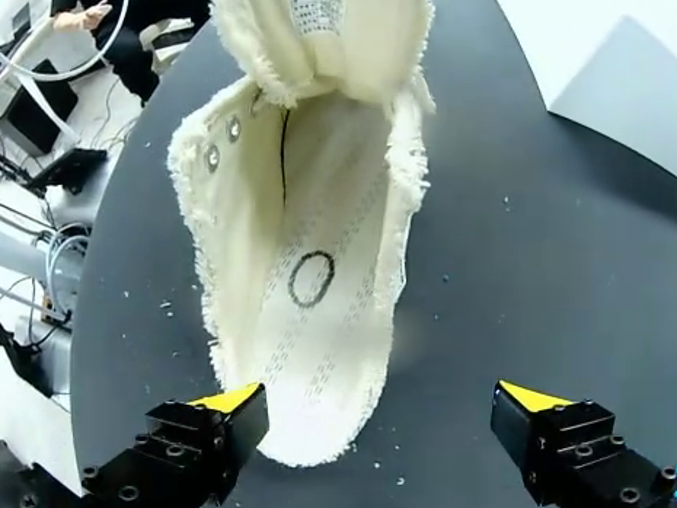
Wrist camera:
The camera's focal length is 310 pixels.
Which is the closer of the two, the surface at column 181, row 310 or the surface at column 449, row 104?
Answer:
surface at column 181, row 310
checking depth order, the surface at column 197, row 60 or the surface at column 475, row 379 nearer the camera?
Answer:
surface at column 475, row 379
depth of the surface at column 334, row 494
Measure in m.
Answer:
0.143
Roughly how far is the surface at column 475, row 379 from the surface at column 197, row 60 in the actual scene (m)?
Answer:
0.372
Camera distance of the surface at column 441, row 284 (m)?
Answer:
0.178
Depth estimate for the surface at column 242, row 229, please. Measure in m.
Answer:
0.136
